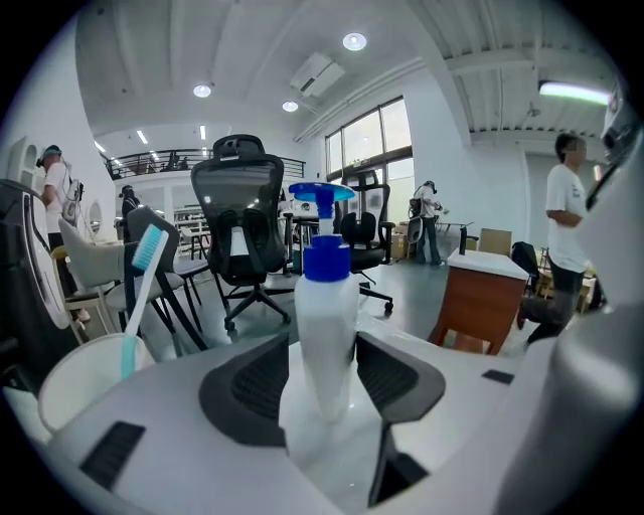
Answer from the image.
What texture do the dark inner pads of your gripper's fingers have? Ridged, with fine lines
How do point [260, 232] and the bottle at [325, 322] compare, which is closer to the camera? bottle at [325, 322]
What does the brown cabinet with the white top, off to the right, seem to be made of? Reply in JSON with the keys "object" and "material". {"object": "brown cabinet", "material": "wood"}
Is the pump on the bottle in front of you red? No, it's blue.
